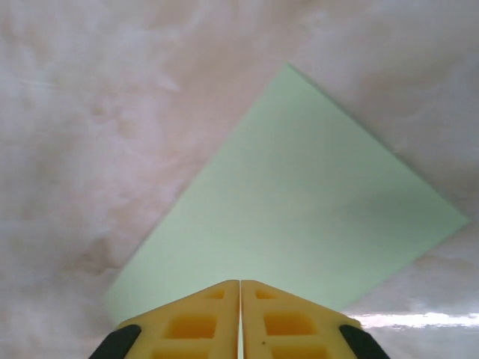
From the jaws, how far left or right is the pale green paper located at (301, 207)? -> right: 3cm
how much further forward from the jaw tips to the pale green paper -> approximately 5cm
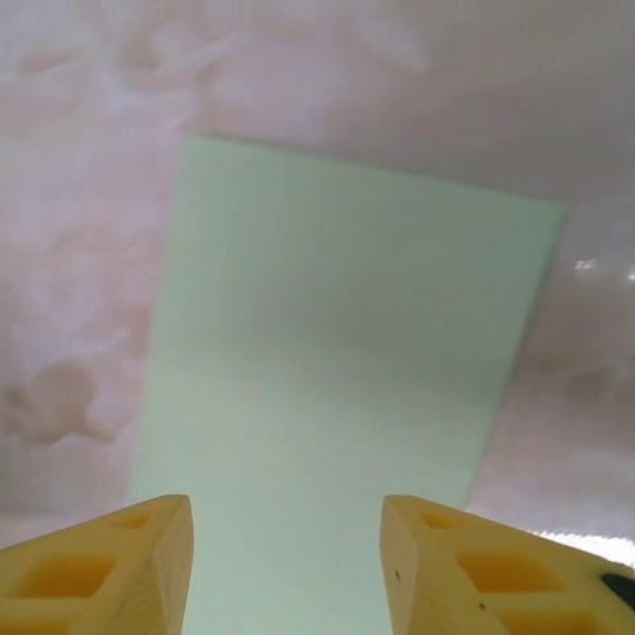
how much further forward from the jaw tips to the pale green paper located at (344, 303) -> approximately 5cm
